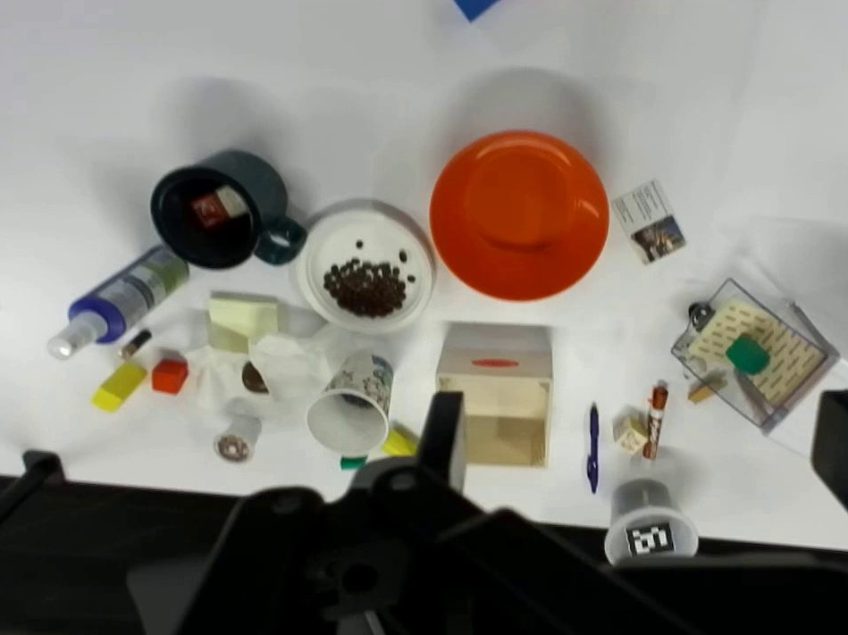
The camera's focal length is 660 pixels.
Query: Is the dark green mug more or less of a hazard to an arm working on the left side of the view than to one on the right?
a: less
b: more
Result: b
Query: After exchanging the two side halves of this picture, would the right half contain the dark green mug?
a: no
b: yes
Result: b
Query: If the red packet at [208, 210] swapped spots with whatever lies at the centre of the frame, would the red packet at [208, 210] head left or right?
a: right
b: left
Result: a
Query: If the red packet at [208, 210] stays put and the printed card at [648, 221] is nudged sideways toward it, is the printed card at [648, 221] nudged left or right?
a: left
b: right
Result: a
Query: The printed card at [648, 221] lands on which side, right or left, if the image is flipped side-to-side?
a: right
b: left
Result: b
